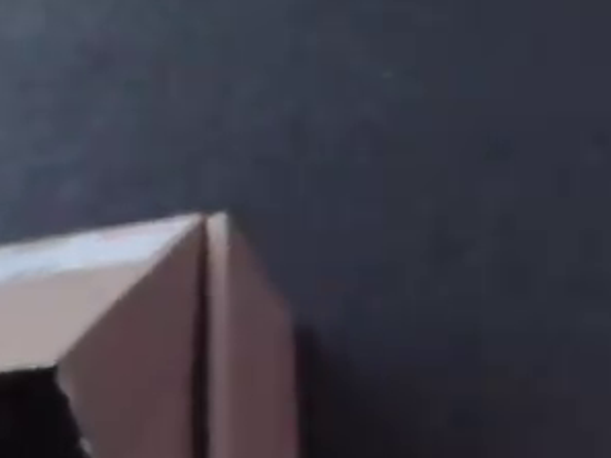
In terms of distance to the camera, between the spot at pixel [214, 282] and the spot at pixel [494, 183] the larger belongs to the spot at pixel [494, 183].
The spot at pixel [225, 208] sits 17.9 inches from the camera.
The scene depth at the spot at pixel [406, 60] is 18.4 inches.
